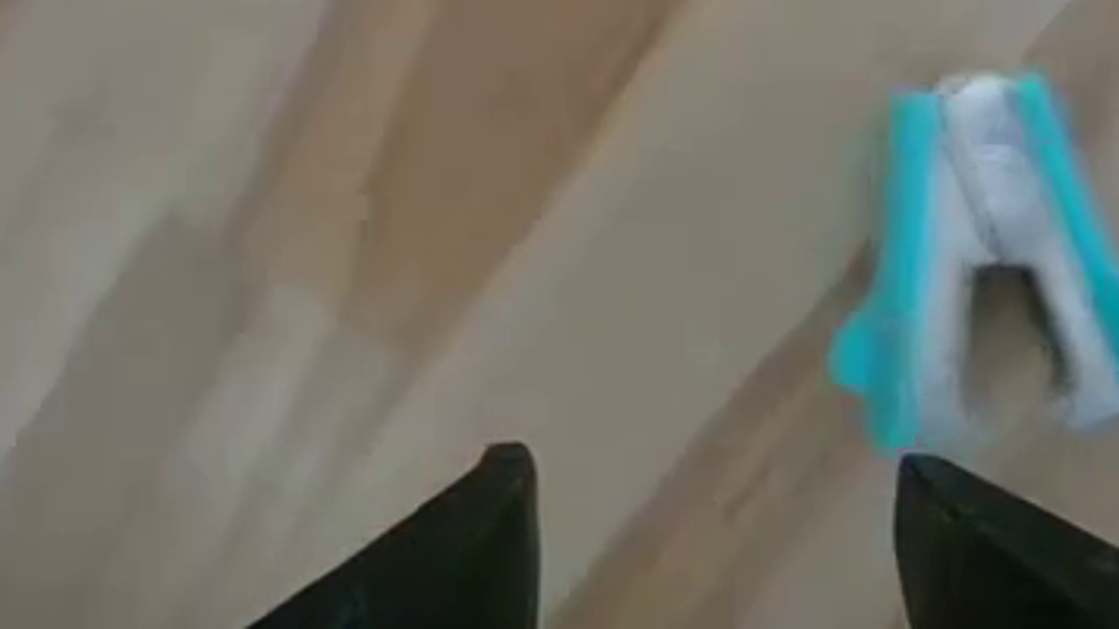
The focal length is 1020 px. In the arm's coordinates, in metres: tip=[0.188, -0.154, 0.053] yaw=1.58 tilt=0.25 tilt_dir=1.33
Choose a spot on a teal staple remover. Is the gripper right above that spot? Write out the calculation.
Teal staple remover: at (994, 256)
Going straight down, the gripper lands at: (613, 310)
Offset right in the image ≈ 0.053 m
Offset up in the image ≈ 0.011 m
Image right, in the arm's axes = (cos(yaw), sin(yaw)) = (cos(1.58), sin(1.58)) = (-0.009, 1.000)
Image up, in the arm's axes = (-sin(yaw), cos(yaw)) = (-1.000, -0.009)
Move = offset right × image right + offset up × image up = 0.053 × (-0.009, 1.000) + 0.011 × (-1.000, -0.009) = (-0.011, 0.053) m
Target = tip + move = (0.188, -0.154) + (-0.011, 0.053) = (0.177, -0.101) m
Distance to move = √((-0.011)² + 0.053²) = 0.054 m
Lined up (within 0.02 m)? 0.054 ≥ 0.02, so no
